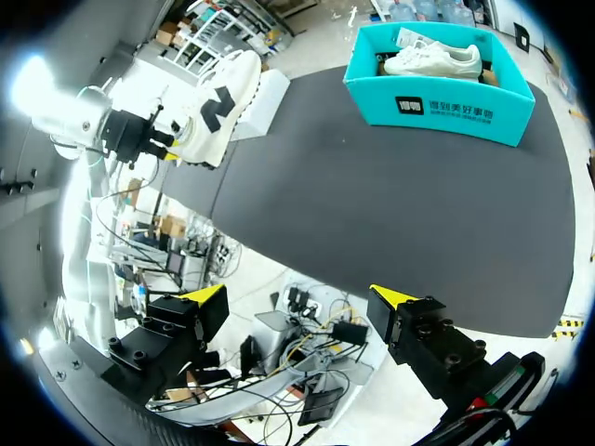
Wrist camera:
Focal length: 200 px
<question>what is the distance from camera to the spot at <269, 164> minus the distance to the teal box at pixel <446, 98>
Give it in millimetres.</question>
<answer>393 mm</answer>
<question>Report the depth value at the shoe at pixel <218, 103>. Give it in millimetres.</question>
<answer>314 mm</answer>
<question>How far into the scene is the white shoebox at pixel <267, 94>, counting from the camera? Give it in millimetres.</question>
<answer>631 mm</answer>
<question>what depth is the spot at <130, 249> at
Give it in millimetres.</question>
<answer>1532 mm</answer>
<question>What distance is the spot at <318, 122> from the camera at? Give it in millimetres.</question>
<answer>546 mm</answer>
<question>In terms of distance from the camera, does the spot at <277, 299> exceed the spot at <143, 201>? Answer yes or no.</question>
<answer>no</answer>
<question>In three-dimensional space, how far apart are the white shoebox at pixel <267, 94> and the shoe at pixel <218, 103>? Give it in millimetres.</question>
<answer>403 mm</answer>
